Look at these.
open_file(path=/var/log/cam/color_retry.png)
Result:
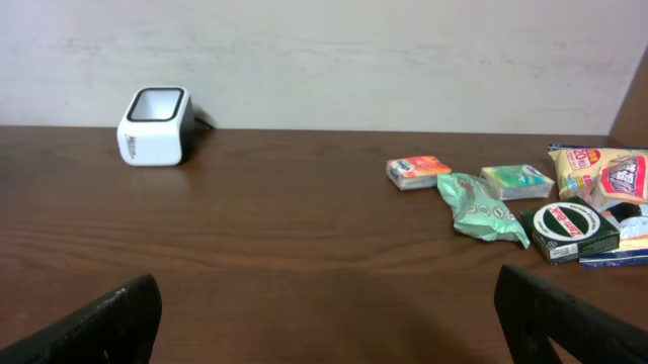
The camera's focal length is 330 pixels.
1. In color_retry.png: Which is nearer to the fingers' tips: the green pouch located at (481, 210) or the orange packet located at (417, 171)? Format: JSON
{"value": "green pouch"}
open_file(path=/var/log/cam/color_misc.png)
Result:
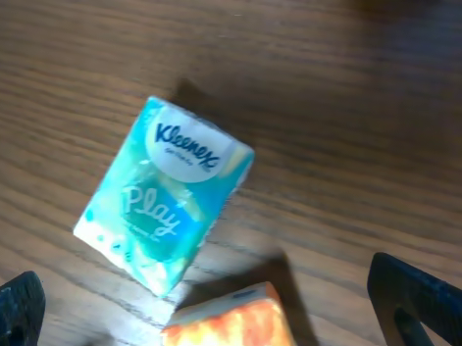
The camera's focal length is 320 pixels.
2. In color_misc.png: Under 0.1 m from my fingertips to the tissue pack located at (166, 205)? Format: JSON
{"value": true}
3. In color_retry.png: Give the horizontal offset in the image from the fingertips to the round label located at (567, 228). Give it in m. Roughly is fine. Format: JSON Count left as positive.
{"left_m": -0.26}
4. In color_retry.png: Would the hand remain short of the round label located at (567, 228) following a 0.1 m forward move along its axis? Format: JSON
{"value": true}
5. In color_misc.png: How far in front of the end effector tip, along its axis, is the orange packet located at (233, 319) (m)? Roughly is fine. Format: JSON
{"value_m": 0.02}
